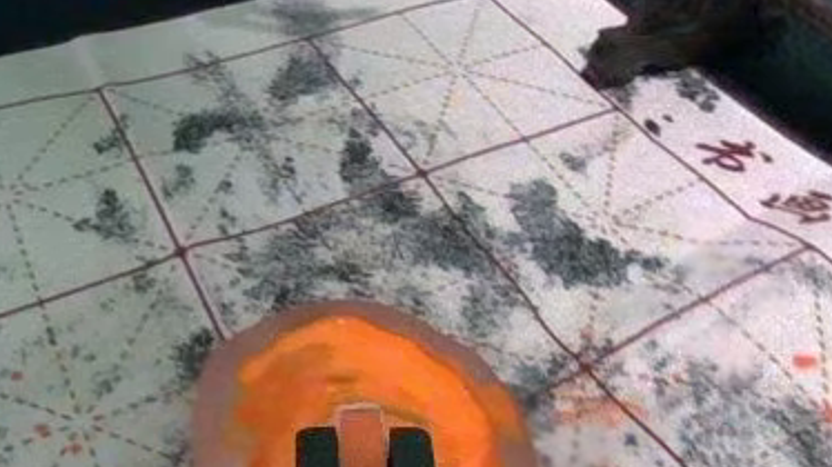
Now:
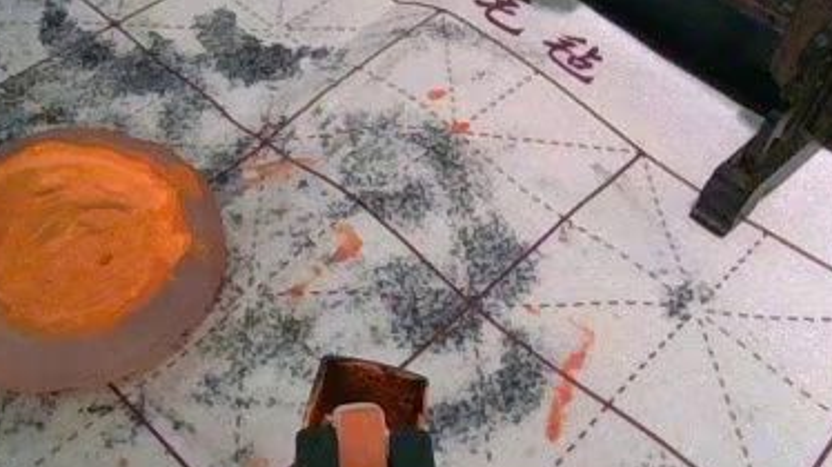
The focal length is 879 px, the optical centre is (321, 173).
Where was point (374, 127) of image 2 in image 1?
[725, 389]
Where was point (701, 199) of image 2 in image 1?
out of view
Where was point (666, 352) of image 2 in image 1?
out of view
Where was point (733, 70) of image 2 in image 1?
out of view
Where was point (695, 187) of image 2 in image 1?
out of view
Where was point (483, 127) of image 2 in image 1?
out of view
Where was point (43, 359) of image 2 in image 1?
out of view
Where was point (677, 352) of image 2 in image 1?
out of view
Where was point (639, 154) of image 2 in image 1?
out of view
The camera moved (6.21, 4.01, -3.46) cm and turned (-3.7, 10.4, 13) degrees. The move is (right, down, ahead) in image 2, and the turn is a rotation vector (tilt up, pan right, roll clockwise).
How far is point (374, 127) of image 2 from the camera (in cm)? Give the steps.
In image 1: (725, 389)
Lens distortion: small
With the camera's turn undone = (725, 389) rotated by (3.7, -10.4, -13) degrees = (571, 246)
Disparity in x = 571 − 374 = 197 px
Pixels from centre = 571 − 321 = 250 px
Depth = (focal length × move right − pixels from centre × move ahead) ÷ disparity = (879 × 6.21 − 250 × (-3.46)) ÷ 197 = (5458.59 − (-865)) ÷ 197 = 6323.59 ÷ 197 = 32.1 cm
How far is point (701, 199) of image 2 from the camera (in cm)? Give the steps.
In image 1: out of view, so can't triangulate
Estimated depth ≈ 29.4 cm
